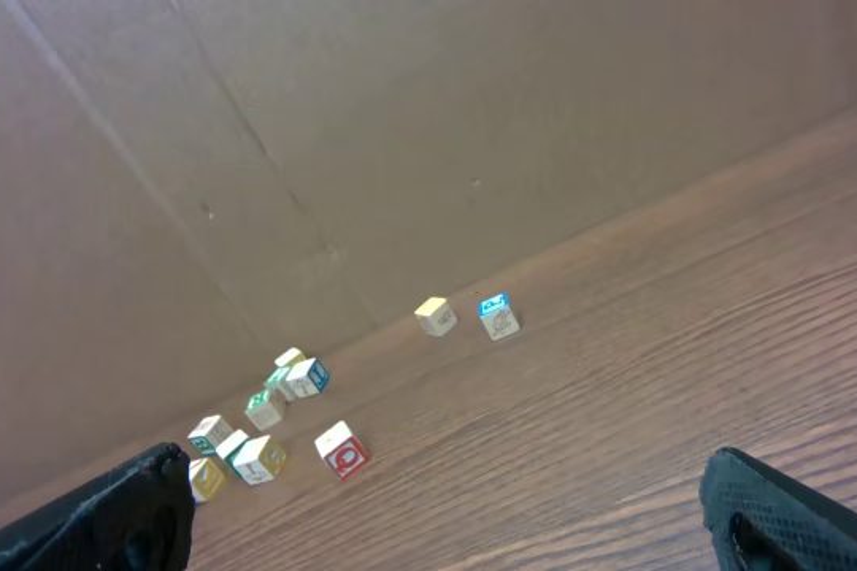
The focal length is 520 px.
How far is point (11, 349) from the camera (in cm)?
67.6
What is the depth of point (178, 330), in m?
0.665
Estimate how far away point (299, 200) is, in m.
0.599
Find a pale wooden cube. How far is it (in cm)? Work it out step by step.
Position in the image: (261, 459)
Edge pixels: (245, 444), (275, 475)
Size in pixels = √((275 − 245)² + (475 − 444)²) = 43 px
Physical size ≈ 4.0 cm
Distance = focal length × physical size ÷ size in pixels = 520 × 4.0 ÷ 43 = 48.4 cm
